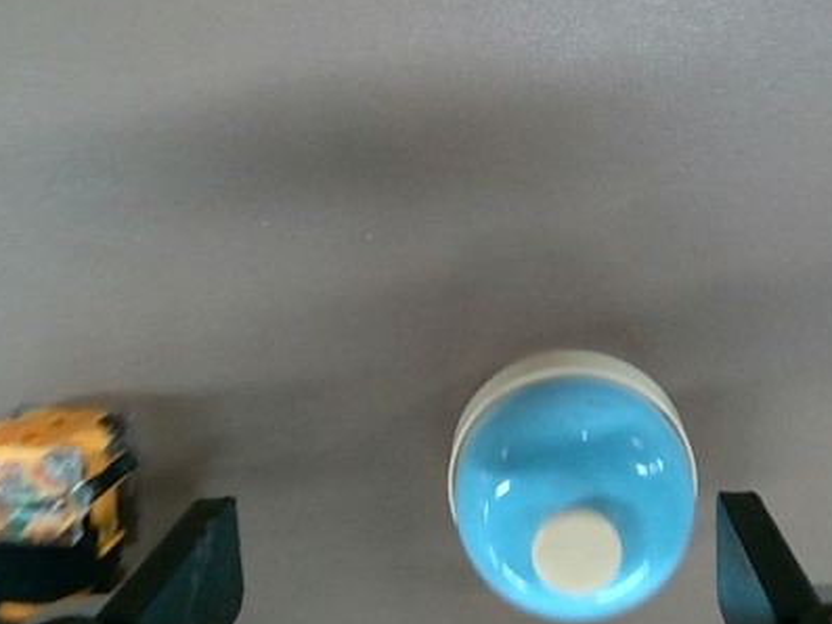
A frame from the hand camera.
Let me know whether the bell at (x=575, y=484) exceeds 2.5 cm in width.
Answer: yes
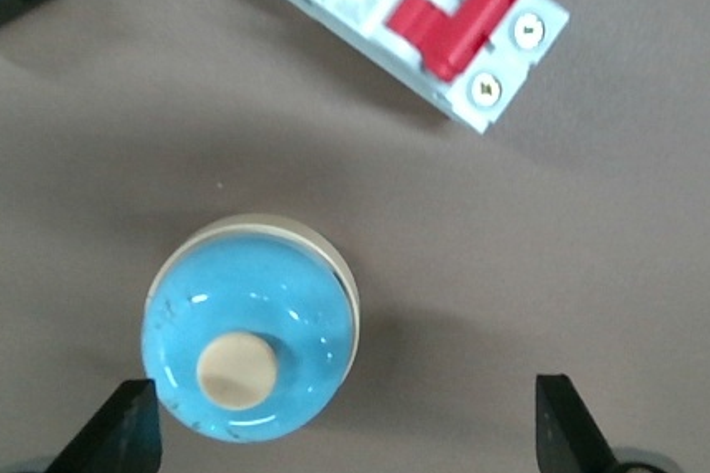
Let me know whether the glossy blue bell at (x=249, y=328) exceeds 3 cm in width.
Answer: yes
